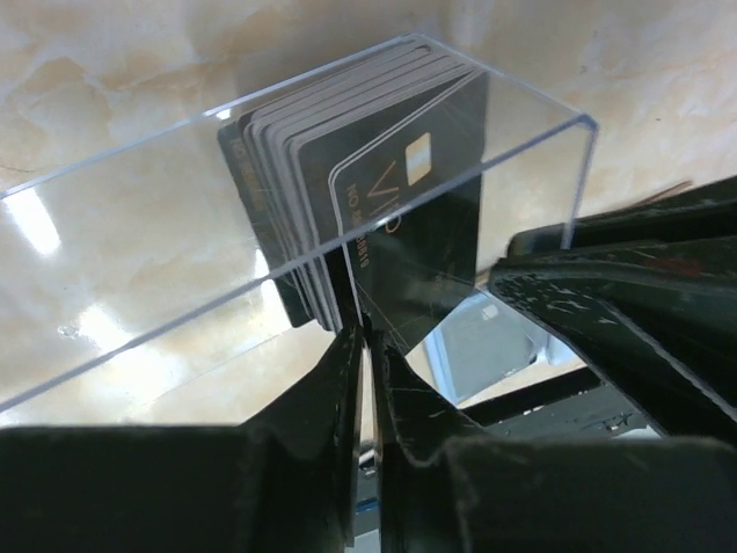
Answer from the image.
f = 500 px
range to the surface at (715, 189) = 114 millimeters
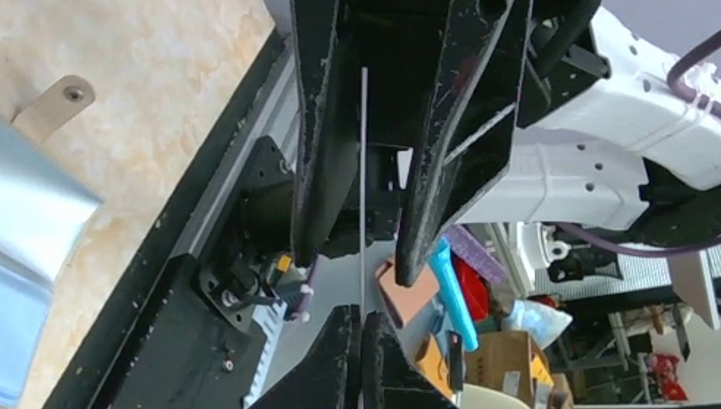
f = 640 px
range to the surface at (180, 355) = 448 millimeters
